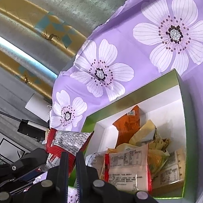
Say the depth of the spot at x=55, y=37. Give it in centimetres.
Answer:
The spot at x=55, y=37 sits about 86.1cm away.
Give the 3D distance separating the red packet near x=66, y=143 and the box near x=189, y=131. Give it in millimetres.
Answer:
~148mm
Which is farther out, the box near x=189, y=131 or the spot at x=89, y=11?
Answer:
That's the spot at x=89, y=11.
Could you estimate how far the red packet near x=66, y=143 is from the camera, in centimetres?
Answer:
The camera is 14.5cm from the red packet near x=66, y=143.
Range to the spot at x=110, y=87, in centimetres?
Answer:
Roughly 52.5cm from the viewpoint.
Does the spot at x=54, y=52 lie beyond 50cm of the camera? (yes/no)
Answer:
Yes
